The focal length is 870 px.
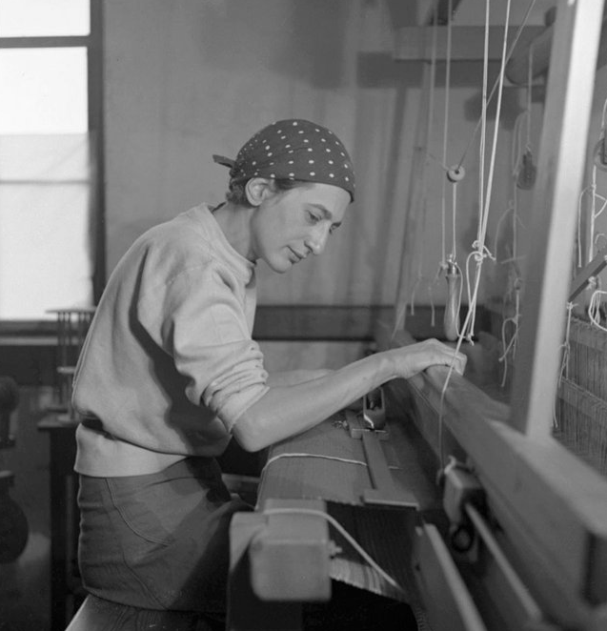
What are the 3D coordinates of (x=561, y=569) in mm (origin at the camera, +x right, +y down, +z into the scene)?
(197, 194, 664)

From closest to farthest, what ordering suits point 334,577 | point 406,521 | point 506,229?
point 334,577 < point 406,521 < point 506,229

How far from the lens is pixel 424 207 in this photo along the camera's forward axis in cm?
292

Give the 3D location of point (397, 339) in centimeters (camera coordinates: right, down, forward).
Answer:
(26, 7, 243)

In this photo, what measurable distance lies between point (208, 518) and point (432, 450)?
18.1 inches

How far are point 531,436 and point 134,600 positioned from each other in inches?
41.0

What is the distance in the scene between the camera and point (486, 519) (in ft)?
3.11

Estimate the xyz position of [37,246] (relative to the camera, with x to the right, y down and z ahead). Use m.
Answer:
(-1.10, -0.29, 3.63)

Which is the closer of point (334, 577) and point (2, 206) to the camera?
point (334, 577)

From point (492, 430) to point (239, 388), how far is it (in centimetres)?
58

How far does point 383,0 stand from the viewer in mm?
3247

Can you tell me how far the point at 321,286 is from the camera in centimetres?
334

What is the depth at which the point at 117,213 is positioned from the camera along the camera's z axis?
3360 millimetres

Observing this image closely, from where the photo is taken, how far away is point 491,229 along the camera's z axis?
10.5 feet

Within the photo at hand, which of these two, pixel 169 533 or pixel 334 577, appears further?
pixel 169 533

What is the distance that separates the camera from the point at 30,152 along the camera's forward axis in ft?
11.8

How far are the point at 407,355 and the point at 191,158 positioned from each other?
200 cm

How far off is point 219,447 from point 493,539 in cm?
96

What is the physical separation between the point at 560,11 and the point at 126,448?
3.72 feet

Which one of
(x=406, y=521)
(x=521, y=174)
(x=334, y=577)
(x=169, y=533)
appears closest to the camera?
(x=334, y=577)

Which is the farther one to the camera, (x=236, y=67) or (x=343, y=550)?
(x=236, y=67)

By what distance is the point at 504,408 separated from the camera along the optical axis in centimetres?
117

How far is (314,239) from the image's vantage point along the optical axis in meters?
1.70
